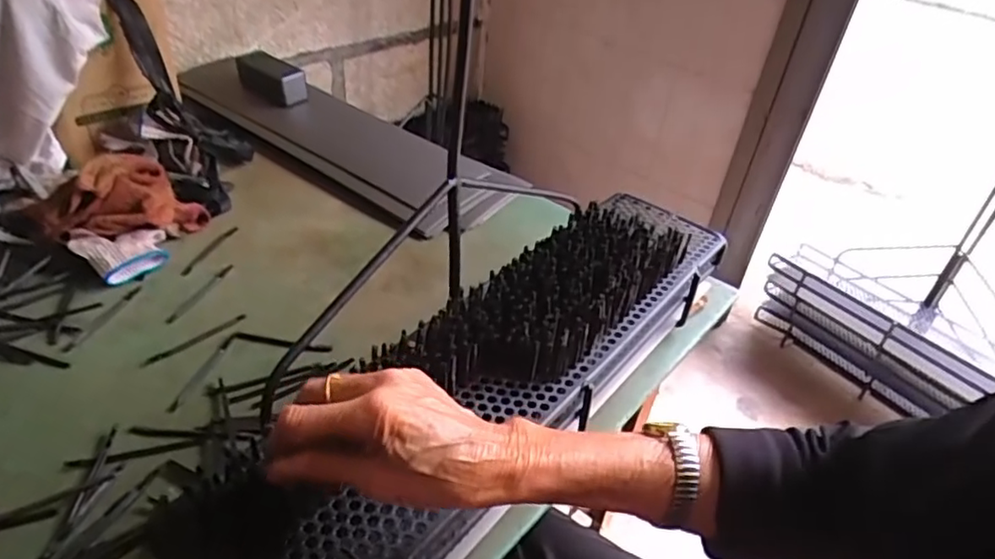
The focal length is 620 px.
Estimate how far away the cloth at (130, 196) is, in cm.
74.1
